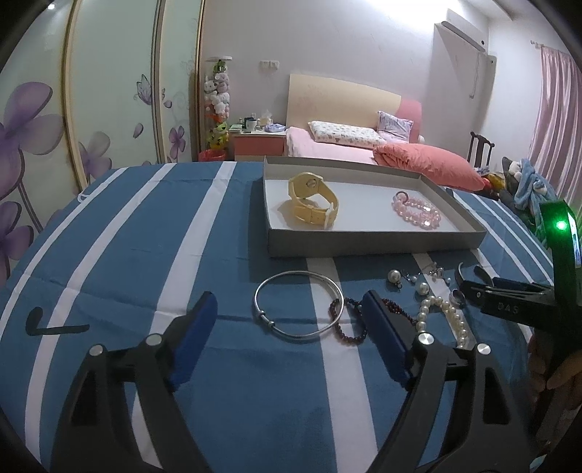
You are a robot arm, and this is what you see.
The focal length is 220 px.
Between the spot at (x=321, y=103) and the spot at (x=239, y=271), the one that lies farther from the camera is the spot at (x=321, y=103).
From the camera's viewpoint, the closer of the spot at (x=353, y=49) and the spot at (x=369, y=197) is the spot at (x=369, y=197).
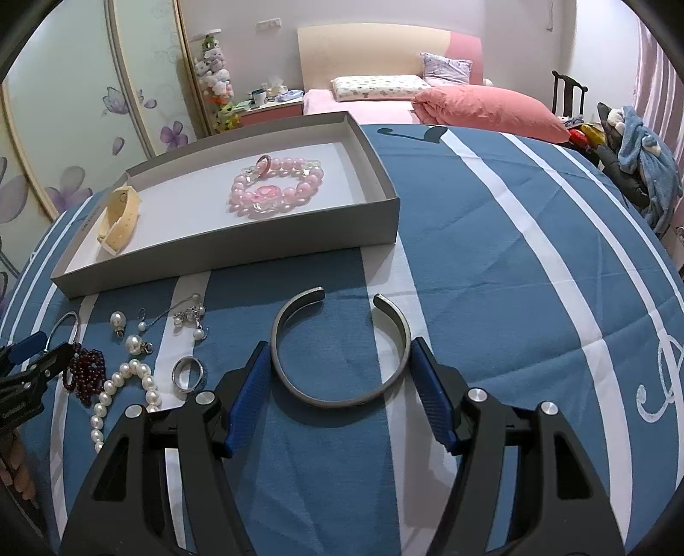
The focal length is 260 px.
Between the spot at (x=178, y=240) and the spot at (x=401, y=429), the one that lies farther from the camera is the spot at (x=178, y=240).
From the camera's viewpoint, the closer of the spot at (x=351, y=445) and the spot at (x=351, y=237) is the spot at (x=351, y=445).
